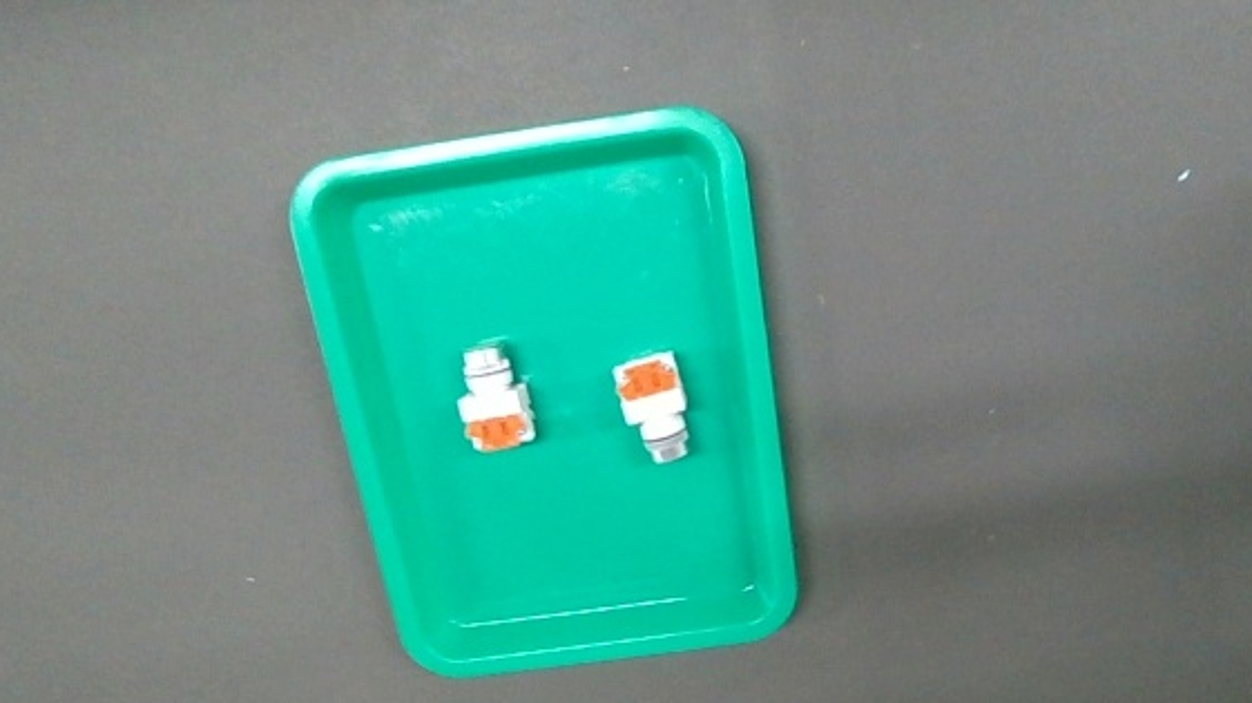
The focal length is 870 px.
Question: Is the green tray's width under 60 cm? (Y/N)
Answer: Y

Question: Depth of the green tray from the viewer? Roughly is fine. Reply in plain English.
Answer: The green tray is at a depth of 53 cm.

